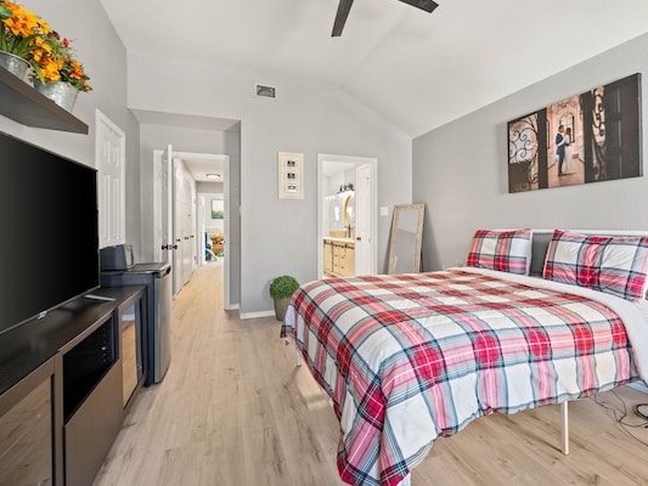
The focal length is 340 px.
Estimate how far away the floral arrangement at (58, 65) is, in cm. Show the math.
Edges: (50, 31), (90, 90)
Physical span: about 30.7 cm
Span in pixels = sqrt((90 - 50)^2 + (90 - 31)^2) = 71 px
Depth = focal length * physical span / span in pixels = 340 * 30.7 / 71 = 147.0 cm
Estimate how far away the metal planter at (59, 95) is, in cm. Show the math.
Edges: (35, 81), (74, 107)
Physical span: about 21.9 cm
Span in pixels = sqrt((74 - 35)^2 + (107 - 81)^2) = 47 px
Depth = focal length * physical span / span in pixels = 340 * 21.9 / 47 = 158.4 cm
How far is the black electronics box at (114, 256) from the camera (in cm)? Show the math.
Edges: (99, 257), (133, 257)
Physical span: about 23.8 cm
Span in pixels = 133 - 99 = 34 px
Depth = focal length * physical span / span in pixels = 340 * 23.8 / 34 = 238.0 cm
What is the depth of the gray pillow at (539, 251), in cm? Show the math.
Edges: (543, 230), (537, 277)
Physical span: about 38.5 cm
Span in pixels = sqrt((543 - 537)^2 + (277 - 230)^2) = 47 px
Depth = focal length * physical span / span in pixels = 340 * 38.5 / 47 = 278.5 cm
